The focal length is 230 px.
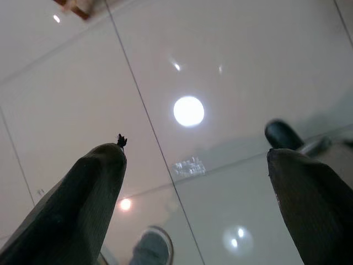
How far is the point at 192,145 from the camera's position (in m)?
0.701

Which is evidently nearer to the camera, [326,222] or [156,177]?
[326,222]

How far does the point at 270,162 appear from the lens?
98 mm

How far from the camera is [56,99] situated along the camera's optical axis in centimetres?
85.4

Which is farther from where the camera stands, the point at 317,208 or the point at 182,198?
the point at 182,198

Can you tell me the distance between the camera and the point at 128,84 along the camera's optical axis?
2.457 ft

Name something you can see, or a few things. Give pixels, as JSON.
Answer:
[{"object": "tiled floor", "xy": [165, 71]}]

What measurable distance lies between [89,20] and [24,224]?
85.8 cm

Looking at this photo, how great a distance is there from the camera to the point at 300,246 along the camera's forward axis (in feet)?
0.253

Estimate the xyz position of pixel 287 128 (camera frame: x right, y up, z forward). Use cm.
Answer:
(29.6, 1.0, 60.8)

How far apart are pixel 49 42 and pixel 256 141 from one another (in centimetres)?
81.7

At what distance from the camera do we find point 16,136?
936 mm

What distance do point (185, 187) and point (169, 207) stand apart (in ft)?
0.309

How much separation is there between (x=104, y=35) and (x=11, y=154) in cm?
66.0

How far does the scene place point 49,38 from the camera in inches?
32.96

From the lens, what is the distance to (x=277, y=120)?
24.79 inches

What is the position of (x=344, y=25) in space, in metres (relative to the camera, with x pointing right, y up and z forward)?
(0.460, 0.296, 0.622)

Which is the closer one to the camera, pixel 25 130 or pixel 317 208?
pixel 317 208
